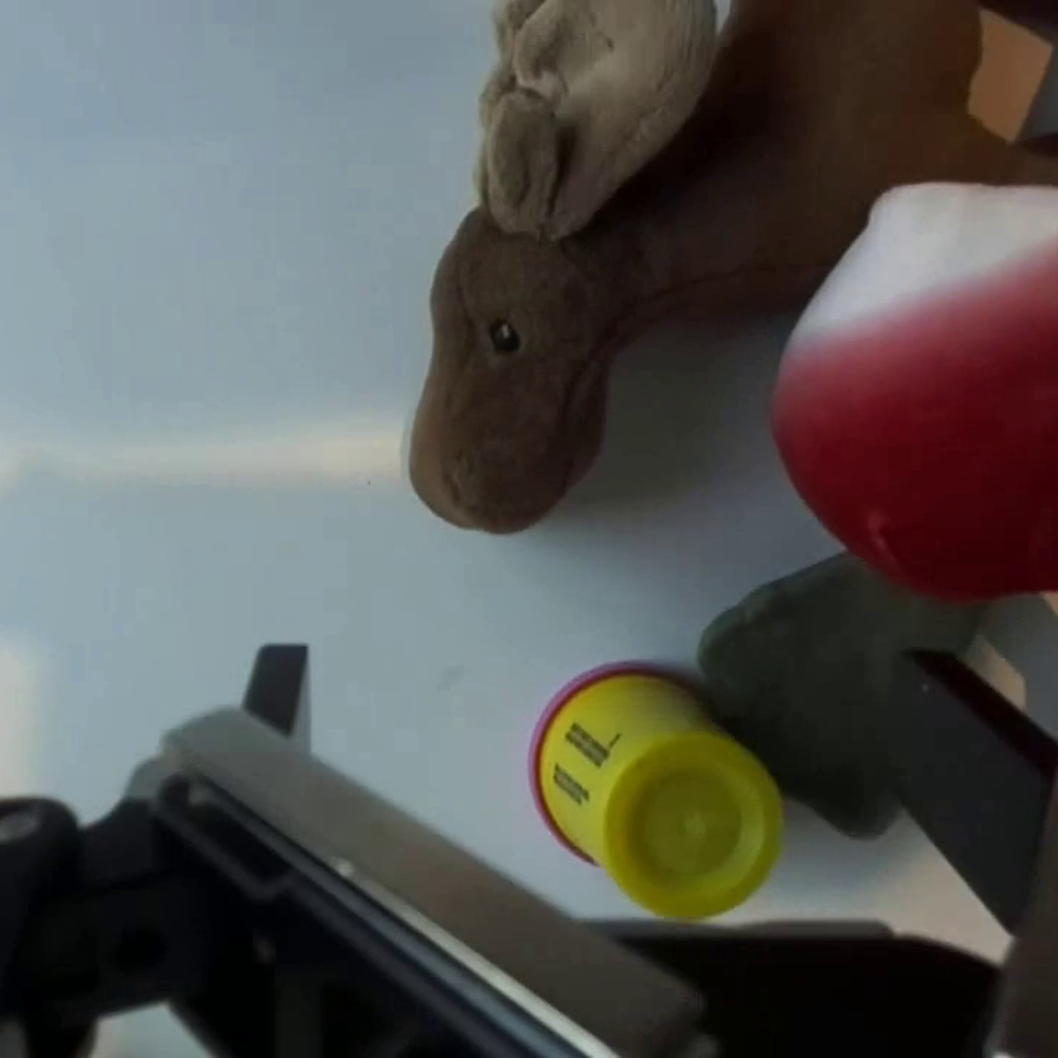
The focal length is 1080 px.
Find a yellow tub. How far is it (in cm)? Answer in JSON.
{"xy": [661, 794], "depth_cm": 21.8}
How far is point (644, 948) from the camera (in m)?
0.082
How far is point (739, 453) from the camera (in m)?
0.269
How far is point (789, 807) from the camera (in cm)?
27.2
